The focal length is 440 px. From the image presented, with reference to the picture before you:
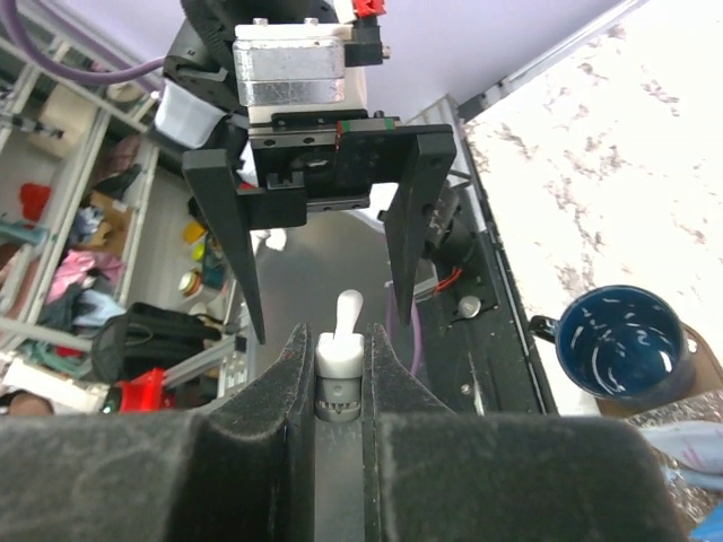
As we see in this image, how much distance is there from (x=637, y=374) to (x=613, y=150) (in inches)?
10.54

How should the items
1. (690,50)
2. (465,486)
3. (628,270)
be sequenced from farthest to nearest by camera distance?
(690,50) → (628,270) → (465,486)

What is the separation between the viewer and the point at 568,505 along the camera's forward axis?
2.9 centimetres

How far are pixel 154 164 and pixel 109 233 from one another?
52.3cm

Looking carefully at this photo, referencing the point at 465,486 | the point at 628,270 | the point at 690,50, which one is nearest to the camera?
the point at 465,486

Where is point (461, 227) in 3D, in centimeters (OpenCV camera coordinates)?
(12.1, -5.9, 55.7)

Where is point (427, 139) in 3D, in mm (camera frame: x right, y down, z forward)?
(32, -69, 226)

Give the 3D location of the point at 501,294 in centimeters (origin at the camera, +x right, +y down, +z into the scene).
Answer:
(16.5, 2.4, 53.7)

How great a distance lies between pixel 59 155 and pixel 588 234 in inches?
99.34

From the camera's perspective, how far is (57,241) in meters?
1.834

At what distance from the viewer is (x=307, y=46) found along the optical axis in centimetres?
16.0

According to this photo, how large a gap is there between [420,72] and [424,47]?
1.65 inches

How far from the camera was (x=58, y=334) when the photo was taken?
1669 mm

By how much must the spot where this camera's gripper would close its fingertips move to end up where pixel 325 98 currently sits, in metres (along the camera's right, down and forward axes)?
(-0.010, -0.088, 0.024)

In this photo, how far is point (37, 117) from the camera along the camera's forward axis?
2.111 m

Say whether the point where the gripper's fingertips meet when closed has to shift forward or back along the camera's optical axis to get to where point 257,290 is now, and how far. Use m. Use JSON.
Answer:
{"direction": "forward", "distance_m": 0.111}

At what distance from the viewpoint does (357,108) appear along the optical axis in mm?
224

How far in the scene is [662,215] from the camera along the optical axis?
0.450 metres

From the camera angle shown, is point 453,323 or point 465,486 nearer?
point 465,486

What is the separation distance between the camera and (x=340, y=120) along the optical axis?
0.225 m

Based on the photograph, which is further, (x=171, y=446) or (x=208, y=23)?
(x=208, y=23)

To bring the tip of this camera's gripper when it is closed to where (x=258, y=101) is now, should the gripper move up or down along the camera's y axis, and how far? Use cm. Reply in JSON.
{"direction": "up", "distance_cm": 8.6}

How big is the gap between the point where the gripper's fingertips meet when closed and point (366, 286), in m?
0.538

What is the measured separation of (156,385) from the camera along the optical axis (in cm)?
96.1

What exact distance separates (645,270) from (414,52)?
17.69 inches

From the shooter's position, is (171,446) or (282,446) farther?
(282,446)

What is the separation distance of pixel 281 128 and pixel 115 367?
63.60 inches
